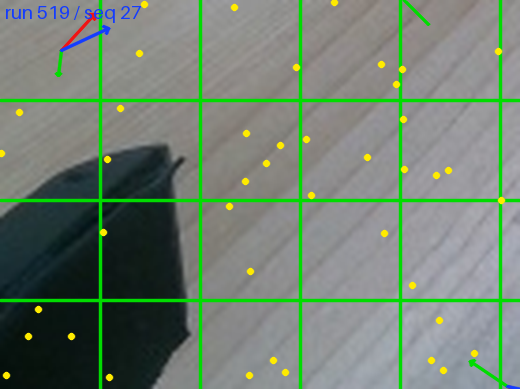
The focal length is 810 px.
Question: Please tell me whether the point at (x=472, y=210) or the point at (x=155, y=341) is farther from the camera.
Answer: point at (x=472, y=210)

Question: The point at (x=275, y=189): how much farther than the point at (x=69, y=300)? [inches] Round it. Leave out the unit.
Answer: 4

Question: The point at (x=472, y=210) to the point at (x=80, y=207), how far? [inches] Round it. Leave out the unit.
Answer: 4

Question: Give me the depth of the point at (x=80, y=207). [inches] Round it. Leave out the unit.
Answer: 3

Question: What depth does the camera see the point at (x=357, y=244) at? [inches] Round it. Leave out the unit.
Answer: 7

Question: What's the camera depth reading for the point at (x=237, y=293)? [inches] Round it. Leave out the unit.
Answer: 7

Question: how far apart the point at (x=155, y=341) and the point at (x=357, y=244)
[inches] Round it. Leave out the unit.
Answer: 3

